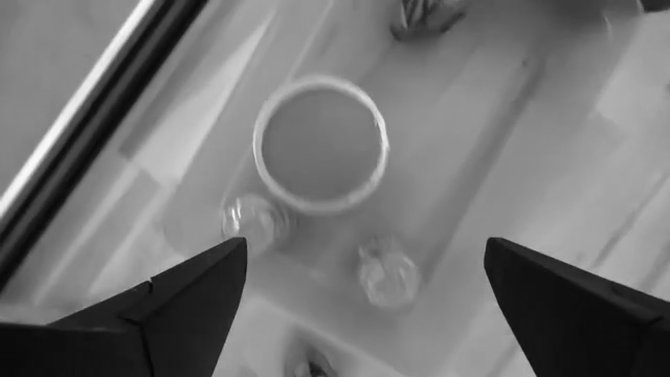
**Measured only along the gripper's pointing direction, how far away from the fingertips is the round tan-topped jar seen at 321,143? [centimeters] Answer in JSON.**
{"answer_cm": 5.1}

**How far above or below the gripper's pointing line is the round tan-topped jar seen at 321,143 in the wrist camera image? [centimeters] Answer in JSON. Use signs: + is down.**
{"down_cm": -2.4}

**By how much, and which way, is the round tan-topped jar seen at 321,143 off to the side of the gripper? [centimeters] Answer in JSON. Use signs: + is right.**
{"right_cm": -1.7}

